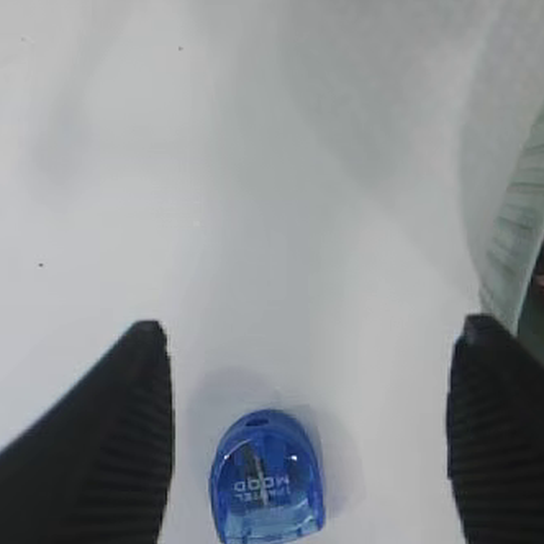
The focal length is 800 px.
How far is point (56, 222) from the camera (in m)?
0.280
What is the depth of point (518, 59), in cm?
27.9
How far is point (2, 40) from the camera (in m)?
0.280
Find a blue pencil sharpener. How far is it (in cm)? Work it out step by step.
Pixel: (267, 485)
Opposite edges: (210, 486), (319, 470)
Apparent size = √((319 − 210)² + (486 − 470)²) = 110 px
Physical size ≈ 3.6 cm
Depth = focal length × physical size / apparent size = 800 × 3.6 / 110 = 26.2 cm
